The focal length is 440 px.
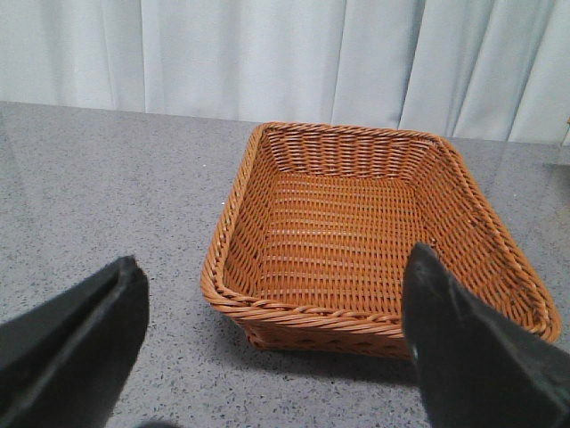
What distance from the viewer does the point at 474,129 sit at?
75.1 centimetres

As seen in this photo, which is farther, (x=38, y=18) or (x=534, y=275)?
(x=38, y=18)

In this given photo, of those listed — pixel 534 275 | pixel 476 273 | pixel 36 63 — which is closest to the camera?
pixel 534 275

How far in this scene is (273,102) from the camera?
74.3 centimetres

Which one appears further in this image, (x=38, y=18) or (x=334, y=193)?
(x=38, y=18)

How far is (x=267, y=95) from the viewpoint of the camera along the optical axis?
2.419ft

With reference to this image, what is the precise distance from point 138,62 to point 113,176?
0.244 meters

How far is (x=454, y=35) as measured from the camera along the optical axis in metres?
0.663

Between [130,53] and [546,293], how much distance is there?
2.137 feet

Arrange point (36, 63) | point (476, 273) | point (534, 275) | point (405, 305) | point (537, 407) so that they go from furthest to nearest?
point (36, 63), point (476, 273), point (534, 275), point (405, 305), point (537, 407)

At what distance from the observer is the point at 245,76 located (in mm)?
721

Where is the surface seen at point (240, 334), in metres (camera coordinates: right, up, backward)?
(-0.036, -0.110, -0.342)

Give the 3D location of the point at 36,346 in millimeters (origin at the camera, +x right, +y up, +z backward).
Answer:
(-38, -23, -68)

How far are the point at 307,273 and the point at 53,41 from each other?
22.75 inches

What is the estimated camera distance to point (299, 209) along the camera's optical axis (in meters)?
0.493

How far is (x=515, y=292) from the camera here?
0.326m

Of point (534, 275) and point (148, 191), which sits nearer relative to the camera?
point (534, 275)

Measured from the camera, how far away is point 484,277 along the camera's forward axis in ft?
1.188

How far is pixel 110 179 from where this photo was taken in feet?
1.794

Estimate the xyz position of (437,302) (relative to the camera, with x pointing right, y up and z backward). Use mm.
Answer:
(32, -23, -93)

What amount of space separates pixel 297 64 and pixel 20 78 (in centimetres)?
46.2

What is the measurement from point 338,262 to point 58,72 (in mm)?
585

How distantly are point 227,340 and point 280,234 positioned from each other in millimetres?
138
